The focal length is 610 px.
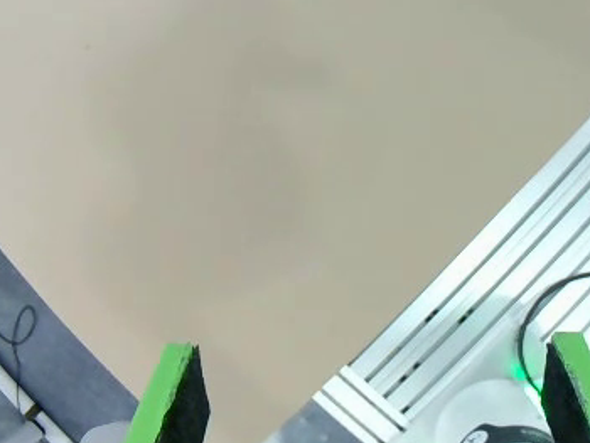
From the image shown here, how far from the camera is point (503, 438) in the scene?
21.76 inches

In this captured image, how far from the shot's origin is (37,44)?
0.591 meters

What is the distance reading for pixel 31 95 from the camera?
596 millimetres

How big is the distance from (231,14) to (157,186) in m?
0.178

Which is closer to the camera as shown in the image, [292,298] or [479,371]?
[292,298]

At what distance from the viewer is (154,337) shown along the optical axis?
0.600 metres

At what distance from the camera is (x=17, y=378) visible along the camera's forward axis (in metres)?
1.619

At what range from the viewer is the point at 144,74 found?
57.5 cm

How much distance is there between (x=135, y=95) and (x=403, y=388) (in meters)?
0.450

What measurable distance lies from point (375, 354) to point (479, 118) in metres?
0.319

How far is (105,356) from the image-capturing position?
24.02 inches

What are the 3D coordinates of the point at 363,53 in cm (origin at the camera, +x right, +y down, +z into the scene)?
(6.1, -15.4, 54.2)

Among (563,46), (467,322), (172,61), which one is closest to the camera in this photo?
(563,46)

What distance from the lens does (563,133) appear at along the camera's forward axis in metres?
0.520

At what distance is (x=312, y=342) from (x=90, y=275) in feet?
0.771

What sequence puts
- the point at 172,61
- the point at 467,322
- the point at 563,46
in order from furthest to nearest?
the point at 467,322
the point at 172,61
the point at 563,46

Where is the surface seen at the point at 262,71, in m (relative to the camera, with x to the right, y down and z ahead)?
(-0.032, -0.138, 0.558)

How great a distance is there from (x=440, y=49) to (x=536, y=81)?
0.309 ft

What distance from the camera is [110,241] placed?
0.596m

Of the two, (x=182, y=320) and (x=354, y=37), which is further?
(x=182, y=320)

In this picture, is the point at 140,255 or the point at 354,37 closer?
the point at 354,37

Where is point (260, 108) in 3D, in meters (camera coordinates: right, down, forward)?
(-0.033, -0.104, 0.561)

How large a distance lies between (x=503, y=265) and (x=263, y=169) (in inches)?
12.08
